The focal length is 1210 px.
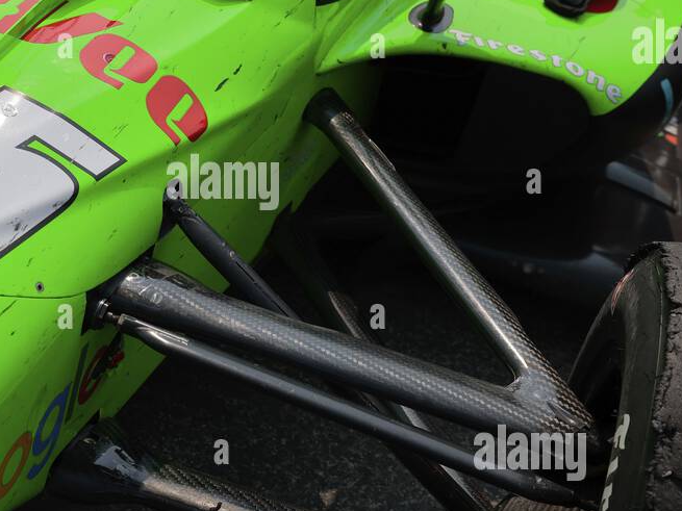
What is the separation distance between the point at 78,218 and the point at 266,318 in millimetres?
357

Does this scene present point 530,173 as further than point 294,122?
Yes

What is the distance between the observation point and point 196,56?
2.32m

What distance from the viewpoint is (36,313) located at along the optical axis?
1902 millimetres

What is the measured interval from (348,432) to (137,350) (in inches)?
31.9

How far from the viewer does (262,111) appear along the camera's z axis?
2458 mm

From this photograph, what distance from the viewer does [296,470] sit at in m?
2.78

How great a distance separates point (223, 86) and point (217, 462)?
866mm

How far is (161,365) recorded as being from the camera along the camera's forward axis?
285 centimetres

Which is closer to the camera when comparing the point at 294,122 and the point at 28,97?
the point at 28,97

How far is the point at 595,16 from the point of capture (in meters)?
3.11

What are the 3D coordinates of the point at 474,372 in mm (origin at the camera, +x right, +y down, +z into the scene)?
(359, 316, 3349)

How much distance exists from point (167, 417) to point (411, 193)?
0.78m

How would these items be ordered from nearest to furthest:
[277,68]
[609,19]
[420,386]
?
1. [420,386]
2. [277,68]
3. [609,19]

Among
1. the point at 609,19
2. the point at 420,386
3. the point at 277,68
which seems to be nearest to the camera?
the point at 420,386

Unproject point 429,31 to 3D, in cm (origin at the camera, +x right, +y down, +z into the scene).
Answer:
(20, -52, 282)

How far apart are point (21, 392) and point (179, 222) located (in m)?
0.47

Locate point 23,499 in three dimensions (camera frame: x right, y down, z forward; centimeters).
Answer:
(-54, 41, 202)

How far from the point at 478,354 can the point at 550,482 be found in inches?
53.2

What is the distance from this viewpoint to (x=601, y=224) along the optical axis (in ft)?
11.6

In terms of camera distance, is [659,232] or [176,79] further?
[659,232]

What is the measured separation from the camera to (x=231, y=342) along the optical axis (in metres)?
2.00

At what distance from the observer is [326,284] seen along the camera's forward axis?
2720mm
